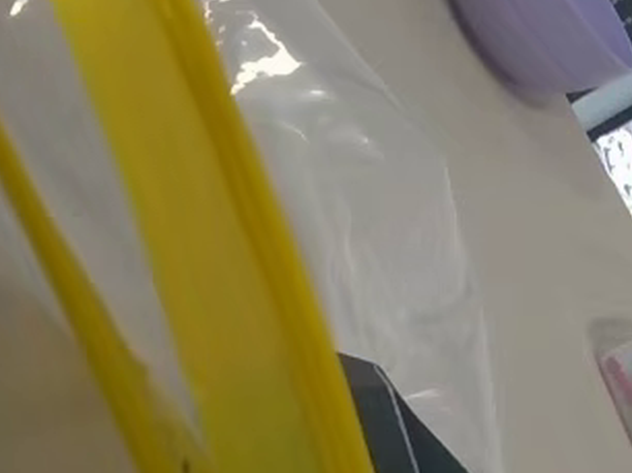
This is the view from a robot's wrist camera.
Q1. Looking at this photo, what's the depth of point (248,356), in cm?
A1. 5.8 centimeters.

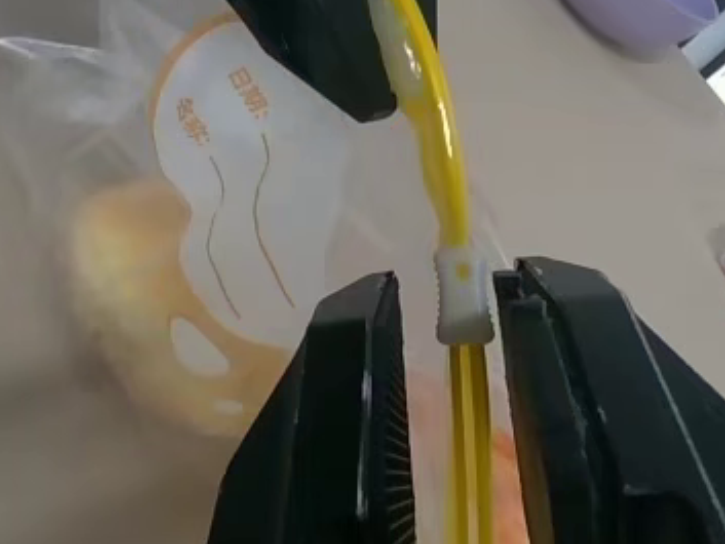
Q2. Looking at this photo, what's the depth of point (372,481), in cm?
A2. 6.7 centimeters.

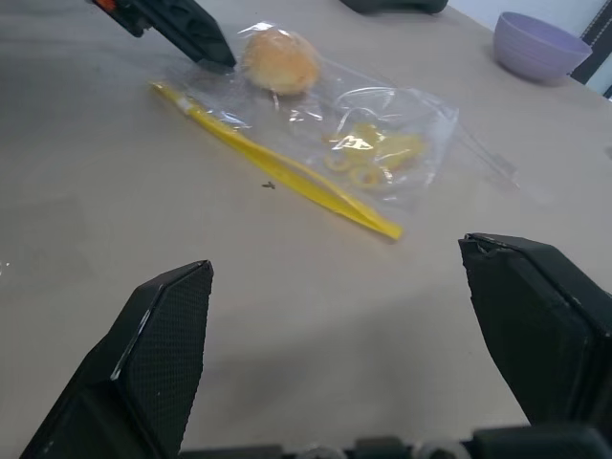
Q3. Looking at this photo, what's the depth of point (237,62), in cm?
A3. 31.5 centimeters.

